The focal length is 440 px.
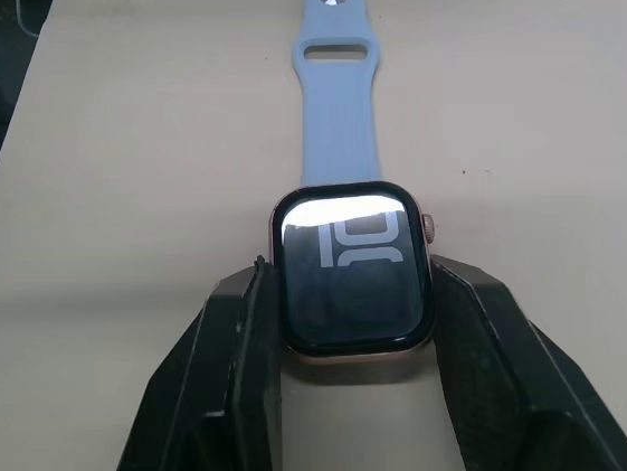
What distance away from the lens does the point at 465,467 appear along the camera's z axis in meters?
0.082

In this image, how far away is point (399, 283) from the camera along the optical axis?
0.090 meters

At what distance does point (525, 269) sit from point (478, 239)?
12 mm

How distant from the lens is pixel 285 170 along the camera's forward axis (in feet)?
0.375

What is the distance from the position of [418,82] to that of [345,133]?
30 millimetres

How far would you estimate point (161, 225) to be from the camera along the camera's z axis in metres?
0.107

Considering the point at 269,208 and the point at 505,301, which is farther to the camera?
the point at 269,208

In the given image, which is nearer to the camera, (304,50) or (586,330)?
(586,330)

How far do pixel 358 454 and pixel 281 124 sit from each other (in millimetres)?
82

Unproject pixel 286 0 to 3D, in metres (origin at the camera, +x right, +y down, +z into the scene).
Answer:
(-0.009, -0.078, 0.144)

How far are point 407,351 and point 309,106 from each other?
7.1cm

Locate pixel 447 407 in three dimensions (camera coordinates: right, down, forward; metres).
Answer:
(0.027, 0.035, 0.091)

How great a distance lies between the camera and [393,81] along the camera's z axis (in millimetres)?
129

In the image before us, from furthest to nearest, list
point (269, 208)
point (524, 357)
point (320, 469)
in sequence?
point (269, 208) > point (320, 469) > point (524, 357)

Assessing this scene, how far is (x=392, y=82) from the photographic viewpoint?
0.128 m

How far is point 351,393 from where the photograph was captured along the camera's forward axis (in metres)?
0.094

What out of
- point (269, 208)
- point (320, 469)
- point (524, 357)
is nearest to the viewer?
point (524, 357)

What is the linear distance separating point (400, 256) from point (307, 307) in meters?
0.022

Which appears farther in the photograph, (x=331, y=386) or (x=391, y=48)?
(x=391, y=48)

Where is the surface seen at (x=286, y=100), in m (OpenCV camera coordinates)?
(-0.008, -0.038, 0.124)

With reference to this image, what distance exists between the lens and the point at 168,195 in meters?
0.110

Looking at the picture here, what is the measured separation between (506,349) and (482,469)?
0.022m

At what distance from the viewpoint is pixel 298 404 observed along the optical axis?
94 millimetres
